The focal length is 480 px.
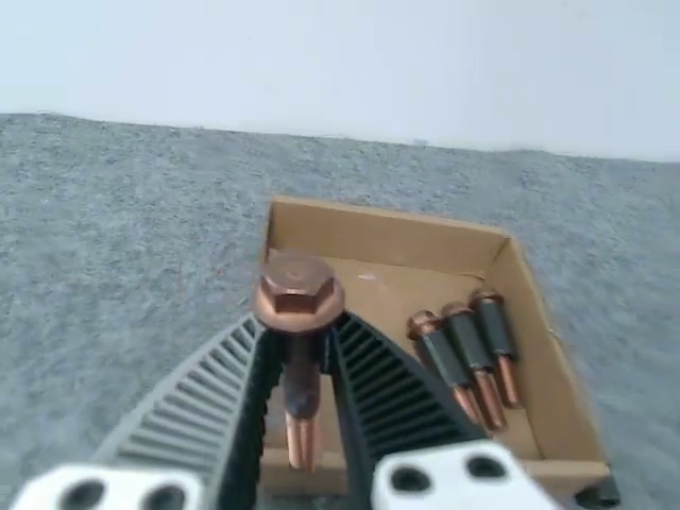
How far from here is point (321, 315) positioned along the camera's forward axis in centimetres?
11.2

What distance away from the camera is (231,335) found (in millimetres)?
111

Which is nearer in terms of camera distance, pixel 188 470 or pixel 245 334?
pixel 188 470

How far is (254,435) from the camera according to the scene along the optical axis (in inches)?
3.80

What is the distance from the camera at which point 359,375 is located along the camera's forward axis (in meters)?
0.10

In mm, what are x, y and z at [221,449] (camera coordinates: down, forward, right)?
(33, 82, -19)

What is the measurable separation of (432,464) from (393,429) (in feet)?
0.05

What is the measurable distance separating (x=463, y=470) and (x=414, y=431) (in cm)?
1.4

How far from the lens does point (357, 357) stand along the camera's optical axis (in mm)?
105

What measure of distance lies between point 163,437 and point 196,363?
20 millimetres

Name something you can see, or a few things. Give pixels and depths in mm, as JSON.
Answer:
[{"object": "bolt", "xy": [299, 292], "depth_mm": 109}]

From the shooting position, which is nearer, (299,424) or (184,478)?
(184,478)

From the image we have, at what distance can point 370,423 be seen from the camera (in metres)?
0.09

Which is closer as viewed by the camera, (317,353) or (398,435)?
(398,435)

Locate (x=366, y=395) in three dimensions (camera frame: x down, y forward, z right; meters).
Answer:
(0.028, 0.095, 0.007)

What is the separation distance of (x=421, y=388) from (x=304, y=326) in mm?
31

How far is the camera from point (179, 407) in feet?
0.30

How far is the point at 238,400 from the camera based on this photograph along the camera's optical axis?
0.305 feet
